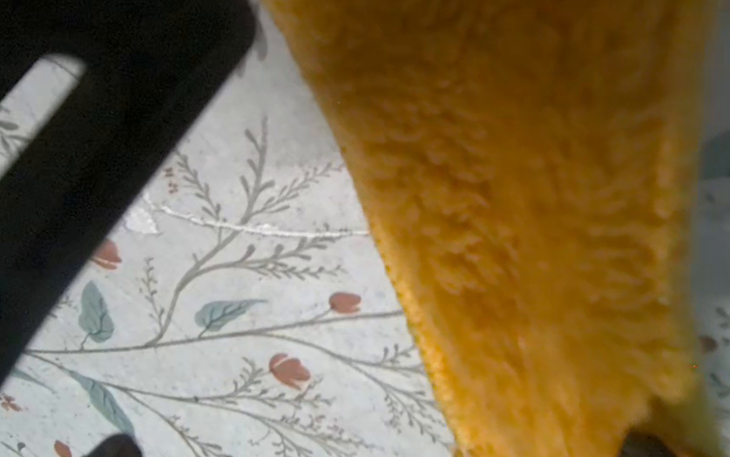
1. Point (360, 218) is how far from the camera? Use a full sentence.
The camera is separated from point (360, 218) by 123 mm.
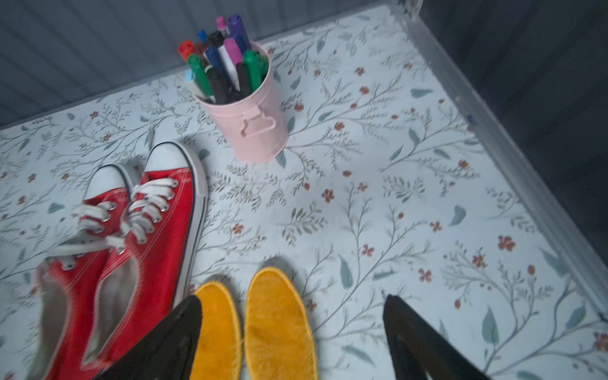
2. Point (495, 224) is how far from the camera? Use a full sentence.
The camera is separated from point (495, 224) by 240 mm.
